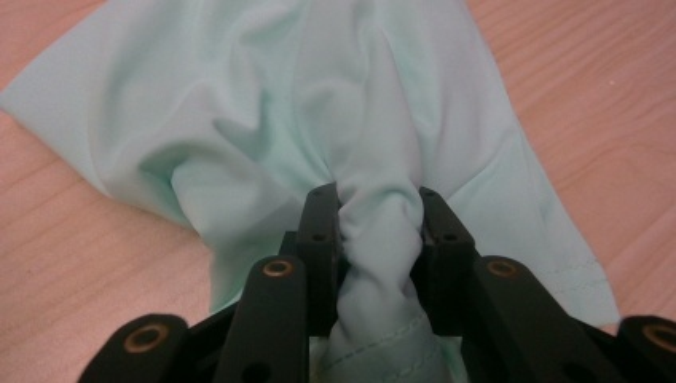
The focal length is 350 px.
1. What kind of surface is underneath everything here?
A light wood-grain surface.
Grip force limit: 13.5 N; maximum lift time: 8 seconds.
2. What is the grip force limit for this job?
13.5 N
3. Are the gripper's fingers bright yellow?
No, they are black.
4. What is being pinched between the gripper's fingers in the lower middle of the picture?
A piece of pale green fabric.
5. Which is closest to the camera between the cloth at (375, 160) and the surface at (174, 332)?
the surface at (174, 332)
